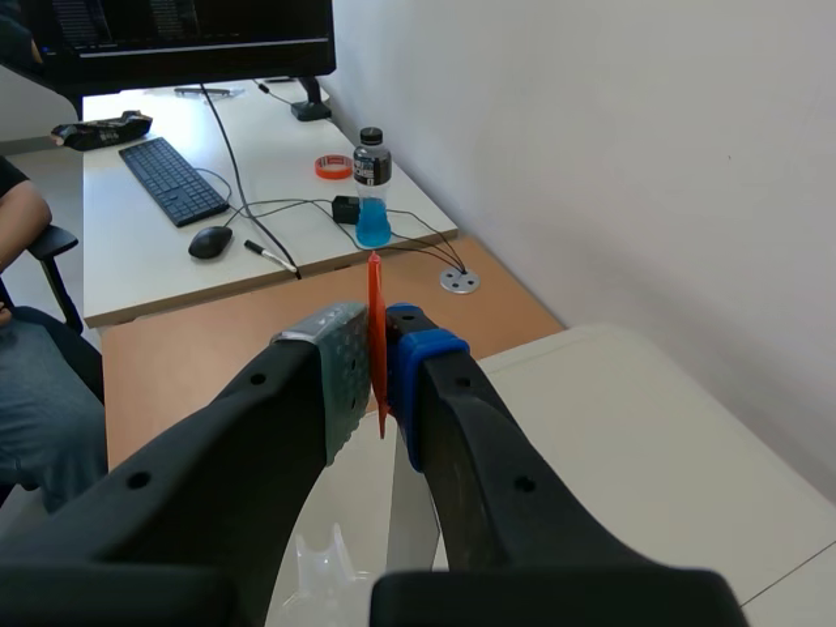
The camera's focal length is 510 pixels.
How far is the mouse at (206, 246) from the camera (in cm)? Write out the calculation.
Actual size ≈ 8.3 cm
Opposite edges: (195, 257), (225, 228)
Apparent size = √((225 - 195)² + (257 - 228)²) = 42 px
Distance from the camera = focal length × actual size / apparent size = 510 × 8.3 / 42 = 100.8 cm
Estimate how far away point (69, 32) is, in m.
1.01
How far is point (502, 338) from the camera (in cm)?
85.0
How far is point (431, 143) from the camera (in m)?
1.11
